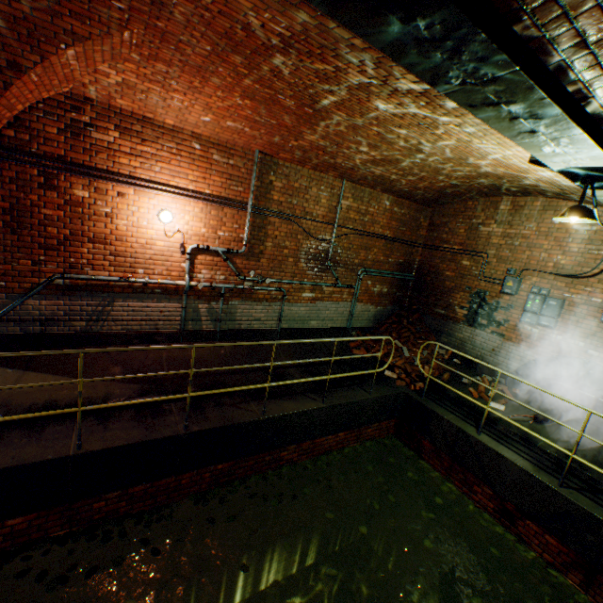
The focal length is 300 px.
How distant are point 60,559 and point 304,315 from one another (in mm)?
5848

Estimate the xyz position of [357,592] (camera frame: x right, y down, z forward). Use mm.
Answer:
(1298, 6730, 6980)

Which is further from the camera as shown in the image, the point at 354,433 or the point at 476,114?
the point at 354,433

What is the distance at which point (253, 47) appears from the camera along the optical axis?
3033 millimetres

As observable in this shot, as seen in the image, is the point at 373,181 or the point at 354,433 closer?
the point at 354,433

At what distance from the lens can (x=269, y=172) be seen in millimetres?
6285

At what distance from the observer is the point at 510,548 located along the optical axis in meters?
5.07

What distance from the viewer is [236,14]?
2502mm

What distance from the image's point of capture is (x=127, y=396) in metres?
4.73

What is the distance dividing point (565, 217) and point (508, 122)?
1.83 metres

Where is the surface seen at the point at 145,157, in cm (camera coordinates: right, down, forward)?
(-265, -244, 512)

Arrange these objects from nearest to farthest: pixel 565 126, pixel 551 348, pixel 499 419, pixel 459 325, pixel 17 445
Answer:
pixel 565 126, pixel 17 445, pixel 499 419, pixel 551 348, pixel 459 325

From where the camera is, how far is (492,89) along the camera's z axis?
7.27ft

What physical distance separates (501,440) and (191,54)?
7609 mm

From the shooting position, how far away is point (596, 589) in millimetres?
4180

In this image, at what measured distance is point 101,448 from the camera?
12.5 ft

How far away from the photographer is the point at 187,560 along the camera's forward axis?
5.07 metres

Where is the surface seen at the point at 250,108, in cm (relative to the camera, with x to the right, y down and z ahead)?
(-78, -292, 457)

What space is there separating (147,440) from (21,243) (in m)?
3.57

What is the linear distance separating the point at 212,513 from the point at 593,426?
7202 millimetres

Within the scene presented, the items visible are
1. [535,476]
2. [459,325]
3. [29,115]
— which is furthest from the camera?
[459,325]

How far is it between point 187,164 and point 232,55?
2557 mm

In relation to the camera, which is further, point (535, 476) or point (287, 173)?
point (287, 173)
